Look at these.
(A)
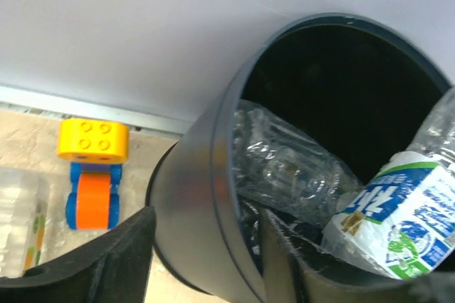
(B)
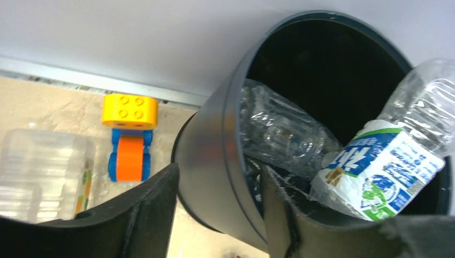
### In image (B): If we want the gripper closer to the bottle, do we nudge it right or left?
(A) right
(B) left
A

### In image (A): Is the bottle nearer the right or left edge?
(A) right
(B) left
A

